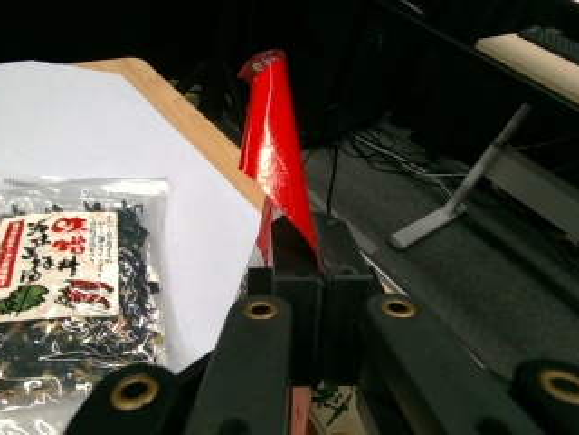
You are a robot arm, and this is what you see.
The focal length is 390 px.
1. Depth-wise, which is further back, point (237, 102) or point (212, 392)? Answer in a sentence.
Of point (237, 102) and point (212, 392), the more distant from the viewpoint is point (237, 102).
2. Determine whether point (357, 64) is positioned at a distance of less than 2 m from the camera. (Y/N)
Y.
3. What depth does the camera see point (480, 131) at? Answer in a sentence.
The distance from the camera to point (480, 131) is 1.92 m.
4. What's the camera's distance to point (281, 397)? Answer in a sentence.
Point (281, 397) has a depth from the camera of 0.05 m.
5. I'm trying to tell which is farther from the camera, point (246, 53) or point (538, 64). Answer in a sentence.
Between point (246, 53) and point (538, 64), the greater distance from the camera belongs to point (246, 53).
